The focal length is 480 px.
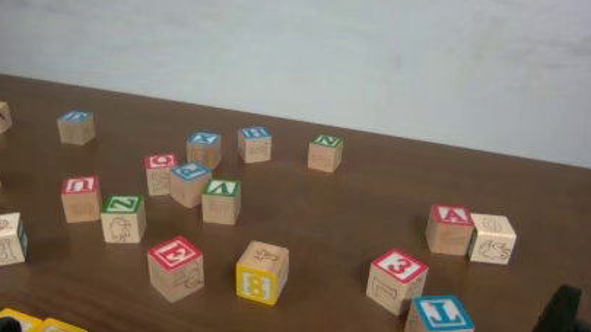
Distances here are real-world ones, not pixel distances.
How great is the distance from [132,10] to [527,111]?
0.530 metres

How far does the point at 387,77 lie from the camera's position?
600 millimetres

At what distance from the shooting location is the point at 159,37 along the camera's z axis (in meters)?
0.662

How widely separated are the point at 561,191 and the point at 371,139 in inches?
8.59

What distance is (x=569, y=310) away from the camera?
0.294ft

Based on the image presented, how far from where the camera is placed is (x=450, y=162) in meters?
0.573

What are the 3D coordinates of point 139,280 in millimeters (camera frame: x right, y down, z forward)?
(-121, 89, 356)

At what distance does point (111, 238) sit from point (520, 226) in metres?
0.375

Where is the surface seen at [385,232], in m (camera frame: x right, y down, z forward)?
(0.082, 0.061, 0.439)

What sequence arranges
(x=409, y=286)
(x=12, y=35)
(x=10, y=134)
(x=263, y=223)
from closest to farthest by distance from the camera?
1. (x=409, y=286)
2. (x=263, y=223)
3. (x=10, y=134)
4. (x=12, y=35)

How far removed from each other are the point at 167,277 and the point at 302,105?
1.219 ft

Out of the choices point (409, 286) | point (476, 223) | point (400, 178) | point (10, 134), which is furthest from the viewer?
point (10, 134)

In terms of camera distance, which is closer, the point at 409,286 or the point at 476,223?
the point at 409,286

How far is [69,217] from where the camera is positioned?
0.414m

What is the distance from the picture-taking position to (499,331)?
338 mm

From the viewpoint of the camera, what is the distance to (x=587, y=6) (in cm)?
50.8

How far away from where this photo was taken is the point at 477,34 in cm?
54.9

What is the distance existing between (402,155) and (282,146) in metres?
0.144

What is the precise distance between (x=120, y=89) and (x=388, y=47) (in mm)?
409

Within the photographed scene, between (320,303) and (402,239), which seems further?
(402,239)

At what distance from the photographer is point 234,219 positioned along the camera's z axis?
43.0 cm

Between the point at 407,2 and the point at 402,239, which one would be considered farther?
the point at 407,2

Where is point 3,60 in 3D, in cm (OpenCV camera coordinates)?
(-49.0, -17.8, 76.0)
